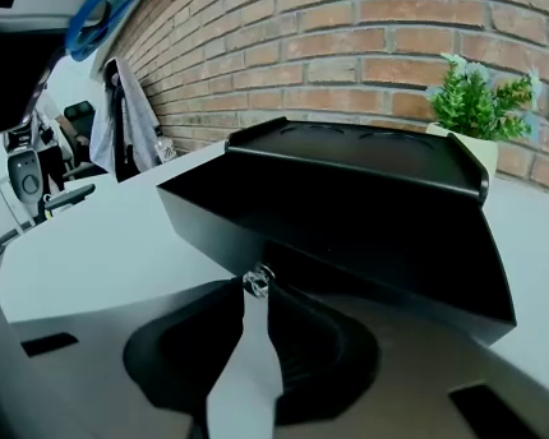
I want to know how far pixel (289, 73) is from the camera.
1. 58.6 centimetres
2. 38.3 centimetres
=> 2.
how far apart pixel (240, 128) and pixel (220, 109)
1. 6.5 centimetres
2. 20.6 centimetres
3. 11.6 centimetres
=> 3.
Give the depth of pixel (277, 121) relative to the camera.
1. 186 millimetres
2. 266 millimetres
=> 2.
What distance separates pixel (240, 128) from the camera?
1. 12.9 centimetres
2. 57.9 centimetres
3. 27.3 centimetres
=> 2.
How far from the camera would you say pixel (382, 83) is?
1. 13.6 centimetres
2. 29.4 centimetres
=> 2.
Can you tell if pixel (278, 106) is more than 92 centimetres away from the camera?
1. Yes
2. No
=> 2.
